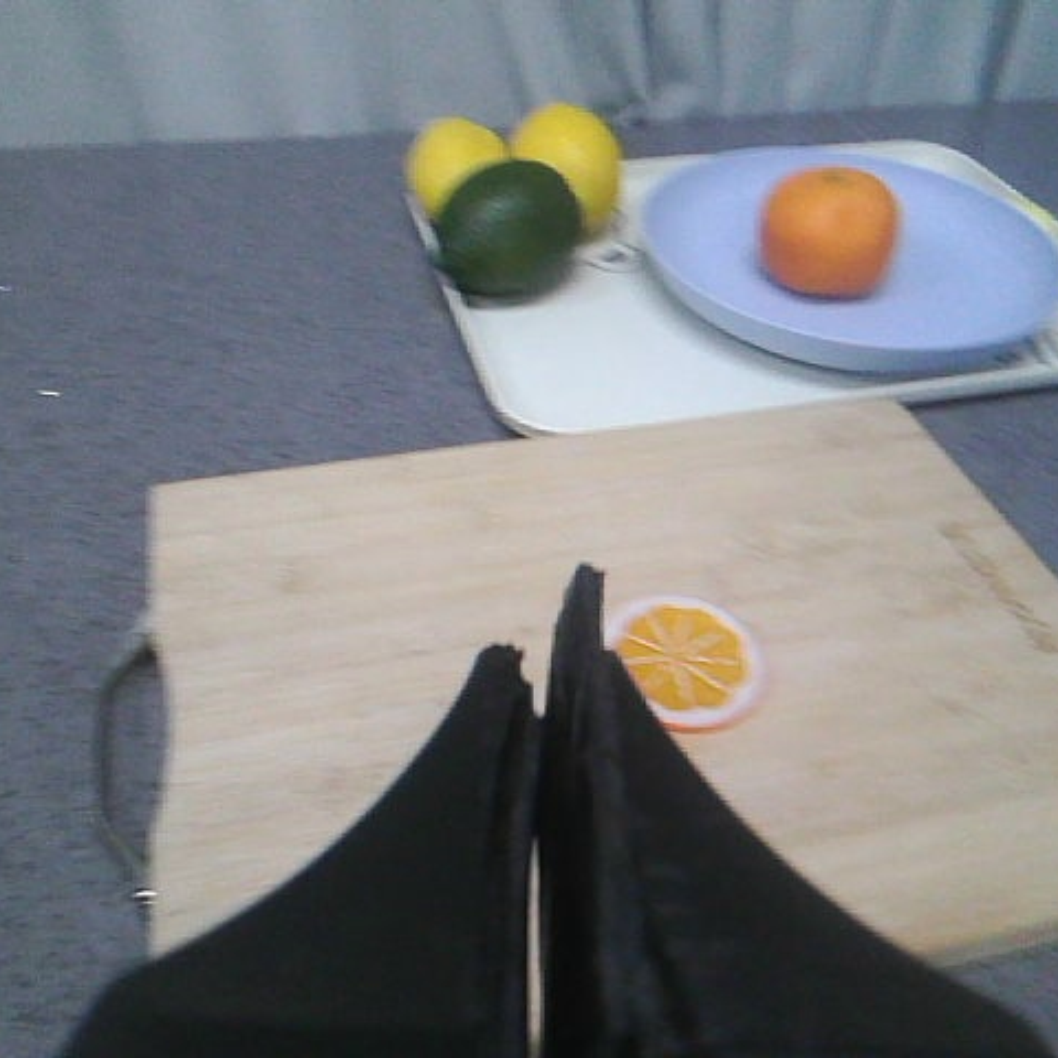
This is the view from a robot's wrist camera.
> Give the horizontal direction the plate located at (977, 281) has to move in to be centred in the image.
left
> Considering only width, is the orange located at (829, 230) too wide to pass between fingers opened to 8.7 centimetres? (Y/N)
N
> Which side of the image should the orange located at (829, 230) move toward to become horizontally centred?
left
